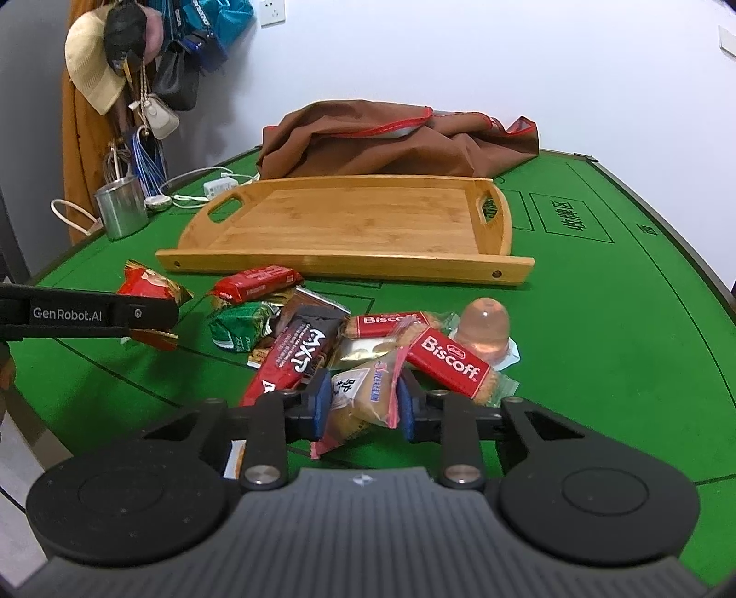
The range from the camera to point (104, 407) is 0.187 m.
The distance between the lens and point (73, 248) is 0.454 m.
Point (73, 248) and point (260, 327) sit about 0.521 m from each other.
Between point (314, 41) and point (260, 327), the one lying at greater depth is point (314, 41).
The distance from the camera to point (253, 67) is 0.875 m.
